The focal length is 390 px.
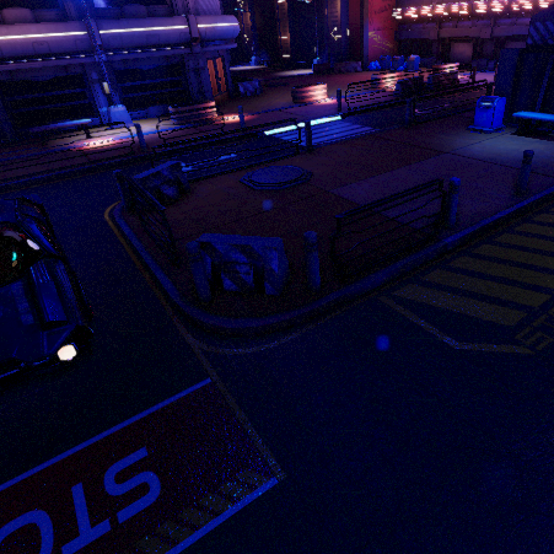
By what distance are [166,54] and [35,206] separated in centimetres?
1677

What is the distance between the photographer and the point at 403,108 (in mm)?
20085

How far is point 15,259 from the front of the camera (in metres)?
6.19

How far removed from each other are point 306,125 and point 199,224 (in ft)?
20.3

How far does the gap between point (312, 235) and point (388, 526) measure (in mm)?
3890

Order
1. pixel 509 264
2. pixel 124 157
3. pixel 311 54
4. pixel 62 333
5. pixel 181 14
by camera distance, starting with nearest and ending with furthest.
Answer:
pixel 62 333, pixel 509 264, pixel 124 157, pixel 181 14, pixel 311 54

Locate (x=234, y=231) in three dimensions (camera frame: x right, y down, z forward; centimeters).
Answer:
(-93, -105, 903)

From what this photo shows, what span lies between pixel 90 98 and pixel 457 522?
77.5 ft

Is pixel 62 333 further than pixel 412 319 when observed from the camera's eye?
No

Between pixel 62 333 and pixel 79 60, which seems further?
pixel 79 60

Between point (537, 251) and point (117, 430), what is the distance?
7.77 meters

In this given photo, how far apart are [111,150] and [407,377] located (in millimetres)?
14320

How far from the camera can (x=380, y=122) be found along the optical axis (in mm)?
17860

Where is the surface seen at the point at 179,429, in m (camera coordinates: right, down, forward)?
(-1.14, 1.83, 4.97)

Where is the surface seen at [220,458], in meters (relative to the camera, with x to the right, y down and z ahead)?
(-0.60, 2.02, 4.56)

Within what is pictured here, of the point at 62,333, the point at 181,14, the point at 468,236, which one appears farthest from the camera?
the point at 181,14

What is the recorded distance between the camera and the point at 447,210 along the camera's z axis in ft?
25.8

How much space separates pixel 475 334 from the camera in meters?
5.60

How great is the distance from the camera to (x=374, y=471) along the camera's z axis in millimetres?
4157

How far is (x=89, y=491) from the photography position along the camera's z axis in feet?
14.7

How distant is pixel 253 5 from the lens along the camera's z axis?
152 feet

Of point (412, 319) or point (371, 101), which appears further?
point (371, 101)

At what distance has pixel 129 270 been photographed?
8431mm
